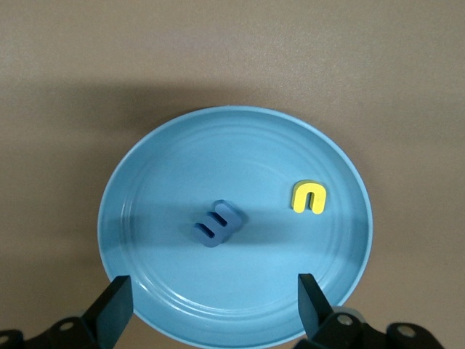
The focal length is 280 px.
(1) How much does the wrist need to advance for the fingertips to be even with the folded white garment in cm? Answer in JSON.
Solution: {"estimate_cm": null}
(2) Is a blue letter in the frame? Answer in JSON.
Solution: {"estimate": true}
(3) Give a pixel on a blue plate, and its distance along the optical axis in cm. Answer in JSON.
Solution: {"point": [145, 182], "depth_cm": 20.4}
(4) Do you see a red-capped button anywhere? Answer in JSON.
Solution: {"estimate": false}
